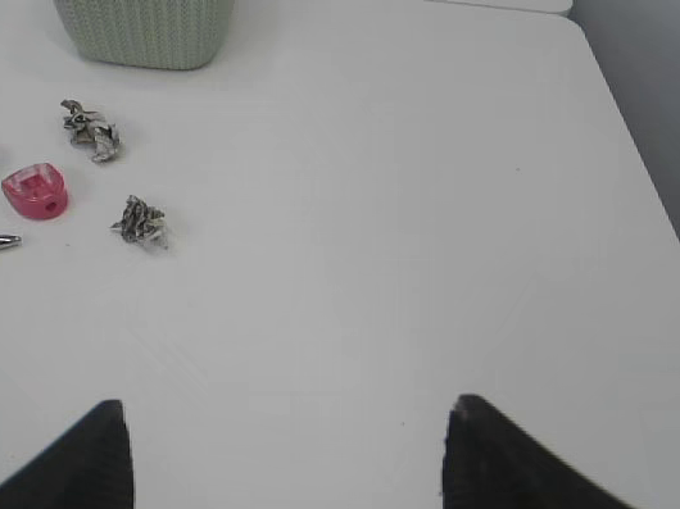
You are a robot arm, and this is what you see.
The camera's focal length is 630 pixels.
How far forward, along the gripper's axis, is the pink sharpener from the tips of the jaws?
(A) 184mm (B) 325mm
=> B
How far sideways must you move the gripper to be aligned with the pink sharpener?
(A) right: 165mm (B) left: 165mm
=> B
